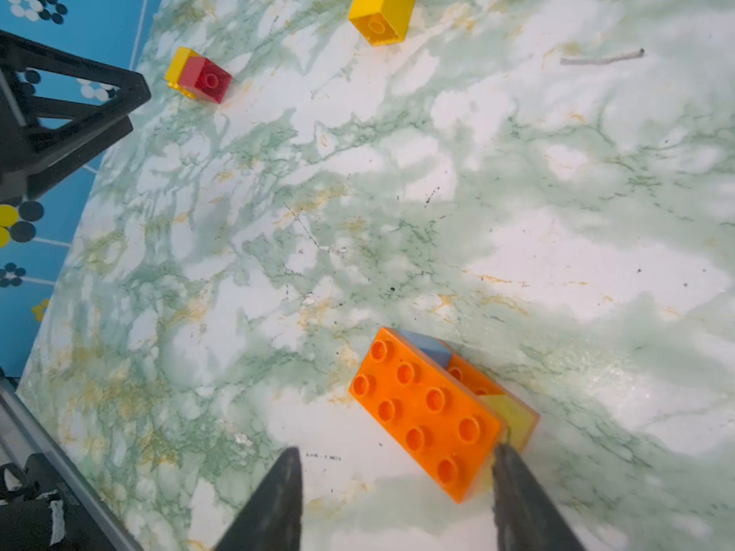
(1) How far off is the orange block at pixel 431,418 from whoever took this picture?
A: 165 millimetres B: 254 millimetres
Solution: A
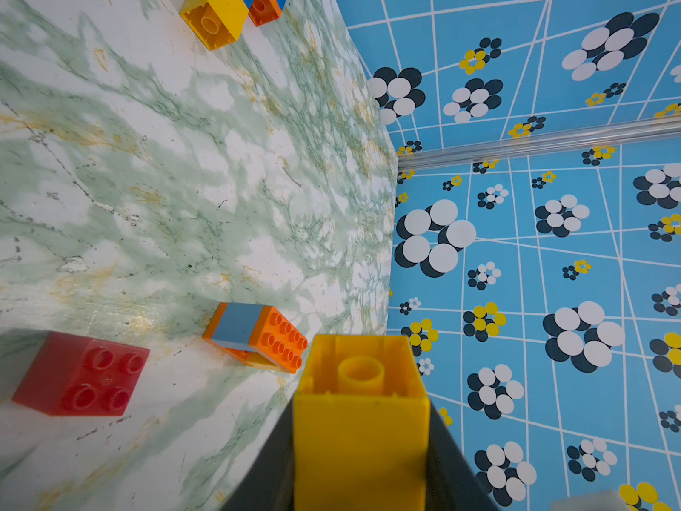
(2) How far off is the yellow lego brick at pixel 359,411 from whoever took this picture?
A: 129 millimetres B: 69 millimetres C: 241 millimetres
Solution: B
